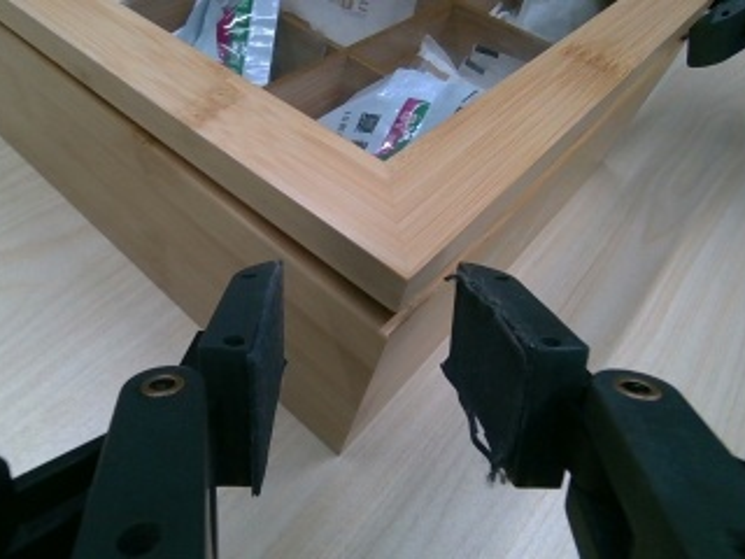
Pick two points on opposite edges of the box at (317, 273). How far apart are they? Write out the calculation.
Physical size ≈ 13.7 cm
Edge pixels: (317, 36), (317, 434)
Apparent size = 434 − 36 = 398 px
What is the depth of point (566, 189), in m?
0.218
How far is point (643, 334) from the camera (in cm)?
21.0
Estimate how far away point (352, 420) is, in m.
0.141
